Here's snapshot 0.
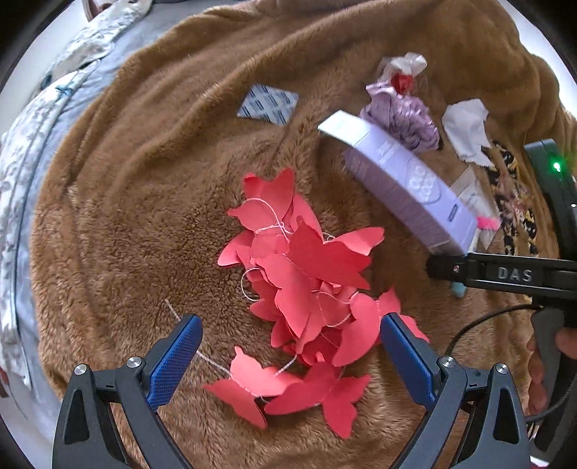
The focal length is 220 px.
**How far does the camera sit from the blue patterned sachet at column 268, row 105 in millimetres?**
172 mm.

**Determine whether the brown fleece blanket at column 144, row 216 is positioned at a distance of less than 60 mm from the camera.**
No.

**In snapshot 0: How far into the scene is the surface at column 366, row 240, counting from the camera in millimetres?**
142 mm.

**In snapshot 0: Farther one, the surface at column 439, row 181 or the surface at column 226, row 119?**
The surface at column 226, row 119.

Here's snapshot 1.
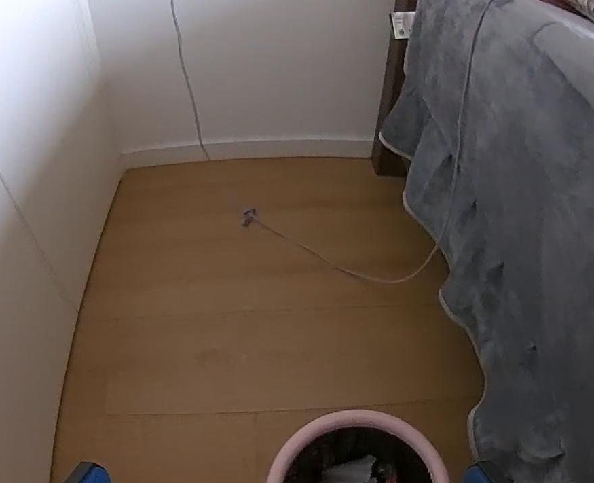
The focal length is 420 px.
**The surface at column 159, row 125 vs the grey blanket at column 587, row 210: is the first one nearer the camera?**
No.

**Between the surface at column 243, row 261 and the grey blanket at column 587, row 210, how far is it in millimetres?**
619 mm.

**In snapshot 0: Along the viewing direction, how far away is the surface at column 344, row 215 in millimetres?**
156 mm.

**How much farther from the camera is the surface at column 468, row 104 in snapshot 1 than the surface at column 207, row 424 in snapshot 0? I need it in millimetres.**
385 mm.

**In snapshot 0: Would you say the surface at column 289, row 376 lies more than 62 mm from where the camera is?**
Yes.

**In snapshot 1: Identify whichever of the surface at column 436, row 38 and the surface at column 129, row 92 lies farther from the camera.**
The surface at column 129, row 92.

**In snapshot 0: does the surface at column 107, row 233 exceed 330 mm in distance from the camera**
No.

